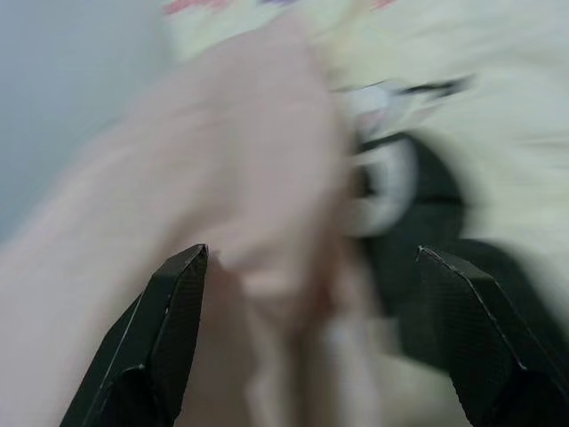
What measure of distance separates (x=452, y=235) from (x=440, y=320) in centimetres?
8.2

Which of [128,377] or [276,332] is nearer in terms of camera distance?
[128,377]

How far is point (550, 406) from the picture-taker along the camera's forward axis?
0.065m

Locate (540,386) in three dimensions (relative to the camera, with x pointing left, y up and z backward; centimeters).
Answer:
(-4.5, -3.2, -6.4)

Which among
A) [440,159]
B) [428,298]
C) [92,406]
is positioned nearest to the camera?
[92,406]

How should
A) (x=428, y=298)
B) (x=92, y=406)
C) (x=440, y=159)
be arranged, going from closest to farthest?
(x=92, y=406) < (x=428, y=298) < (x=440, y=159)

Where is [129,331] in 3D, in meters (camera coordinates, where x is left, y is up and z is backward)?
(0.032, -0.025, -0.073)

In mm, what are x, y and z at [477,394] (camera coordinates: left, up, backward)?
(-42, -41, -78)

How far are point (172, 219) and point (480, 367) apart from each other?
3.89 inches

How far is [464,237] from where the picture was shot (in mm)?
166

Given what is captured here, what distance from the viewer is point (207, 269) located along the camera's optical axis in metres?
0.114

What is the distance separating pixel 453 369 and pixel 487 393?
0.014 metres

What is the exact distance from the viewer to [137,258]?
11.5cm

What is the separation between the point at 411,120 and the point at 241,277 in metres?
0.151

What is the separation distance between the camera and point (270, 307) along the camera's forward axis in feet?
0.374

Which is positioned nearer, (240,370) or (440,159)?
(240,370)

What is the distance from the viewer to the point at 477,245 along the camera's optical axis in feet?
0.529

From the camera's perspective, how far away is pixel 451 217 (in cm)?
17.5

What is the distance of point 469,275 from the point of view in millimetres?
86

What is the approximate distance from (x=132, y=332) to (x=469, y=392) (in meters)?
0.075

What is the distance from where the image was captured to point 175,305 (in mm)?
81

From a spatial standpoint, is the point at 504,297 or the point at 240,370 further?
the point at 240,370

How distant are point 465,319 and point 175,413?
0.069 meters
